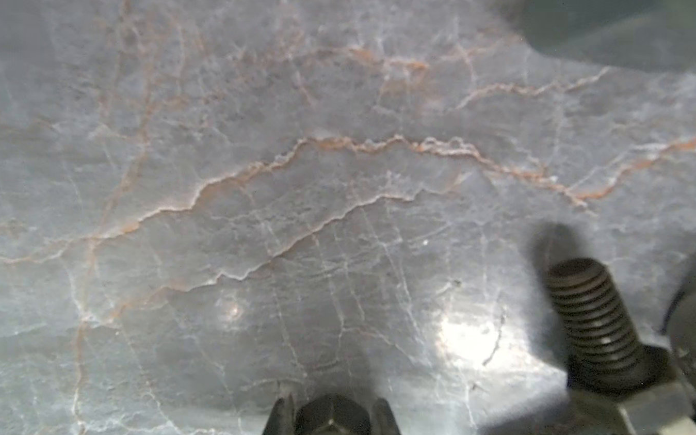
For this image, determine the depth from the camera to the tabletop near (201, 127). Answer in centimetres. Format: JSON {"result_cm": 8.0}
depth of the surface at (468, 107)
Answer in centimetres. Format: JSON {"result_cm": 8.0}
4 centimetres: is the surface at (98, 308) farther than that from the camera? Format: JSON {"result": true}
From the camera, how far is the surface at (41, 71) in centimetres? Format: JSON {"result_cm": 7.6}
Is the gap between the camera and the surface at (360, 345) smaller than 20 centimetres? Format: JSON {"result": true}
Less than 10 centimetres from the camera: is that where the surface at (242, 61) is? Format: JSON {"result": true}
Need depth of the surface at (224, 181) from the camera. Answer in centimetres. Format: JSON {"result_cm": 8.3}
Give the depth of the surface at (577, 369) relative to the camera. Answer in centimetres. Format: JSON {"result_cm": 8.9}
